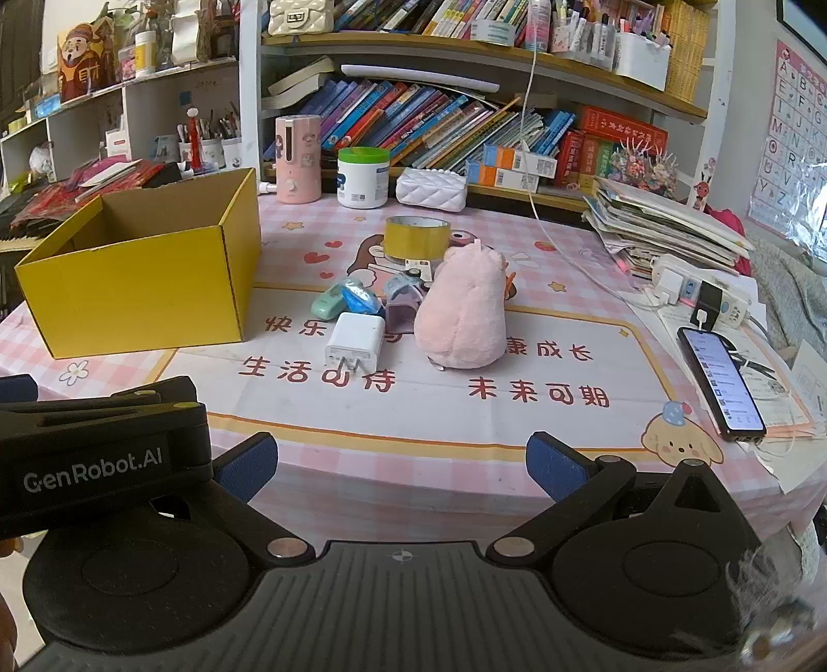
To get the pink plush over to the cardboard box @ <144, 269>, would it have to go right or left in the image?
left

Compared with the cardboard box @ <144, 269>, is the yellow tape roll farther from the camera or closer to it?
farther

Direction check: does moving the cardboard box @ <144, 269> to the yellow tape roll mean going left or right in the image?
right

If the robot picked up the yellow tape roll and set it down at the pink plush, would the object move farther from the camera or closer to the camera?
closer

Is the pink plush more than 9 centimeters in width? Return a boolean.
false

